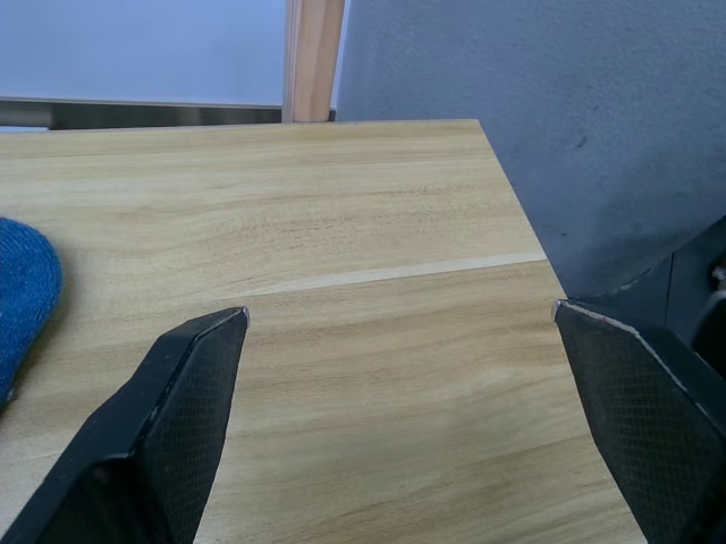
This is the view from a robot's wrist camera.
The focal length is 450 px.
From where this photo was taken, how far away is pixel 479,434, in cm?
Roughly 16.6 cm from the viewpoint.
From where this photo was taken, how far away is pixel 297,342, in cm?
Roughly 17.9 cm from the viewpoint.
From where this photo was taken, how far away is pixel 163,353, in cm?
Roughly 7.3 cm from the viewpoint.
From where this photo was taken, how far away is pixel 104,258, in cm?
Roughly 18.8 cm from the viewpoint.
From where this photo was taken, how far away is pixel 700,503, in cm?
Roughly 6.1 cm from the viewpoint.
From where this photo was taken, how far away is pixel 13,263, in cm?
Roughly 17.1 cm from the viewpoint.
